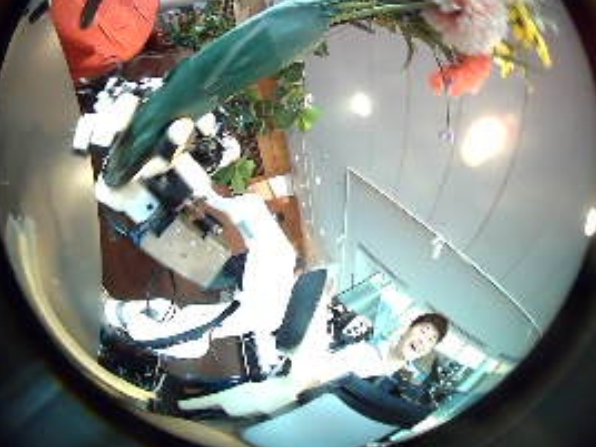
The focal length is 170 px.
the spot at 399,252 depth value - 2.623 metres
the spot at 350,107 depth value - 2.136 metres
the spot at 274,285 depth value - 0.315 metres
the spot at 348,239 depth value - 4.113 metres
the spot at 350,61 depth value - 1.584 metres
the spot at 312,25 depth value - 0.047 metres
